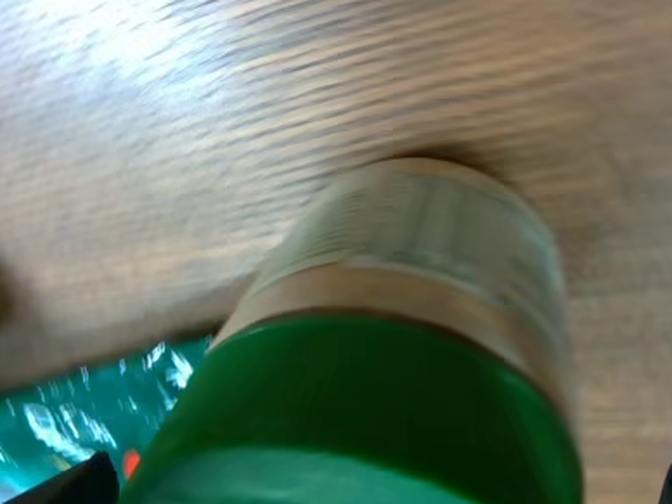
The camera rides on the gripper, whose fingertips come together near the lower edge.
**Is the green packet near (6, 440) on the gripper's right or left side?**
left

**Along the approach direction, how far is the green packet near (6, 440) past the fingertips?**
0.094 metres

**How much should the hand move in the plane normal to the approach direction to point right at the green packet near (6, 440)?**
0.145 metres left, 0.071 metres down

